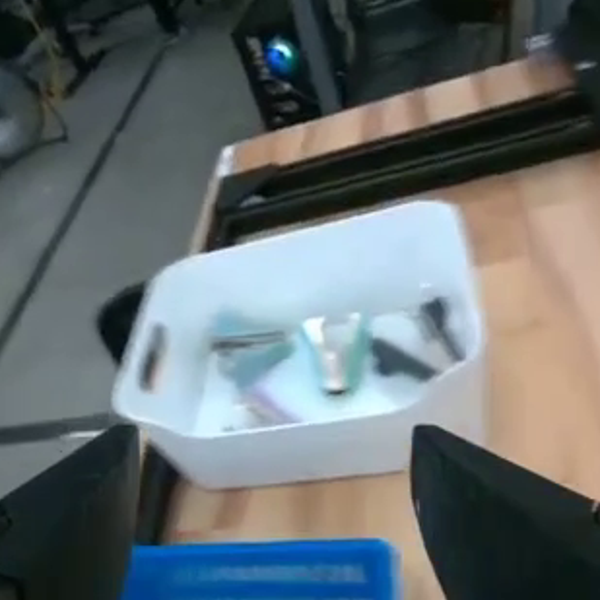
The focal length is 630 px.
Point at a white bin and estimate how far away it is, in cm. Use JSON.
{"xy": [344, 266], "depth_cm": 40.3}
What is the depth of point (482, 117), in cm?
53.2
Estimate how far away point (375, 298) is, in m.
0.413
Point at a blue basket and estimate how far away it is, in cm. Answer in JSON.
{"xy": [220, 599], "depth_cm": 30.6}
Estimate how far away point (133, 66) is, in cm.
423.0
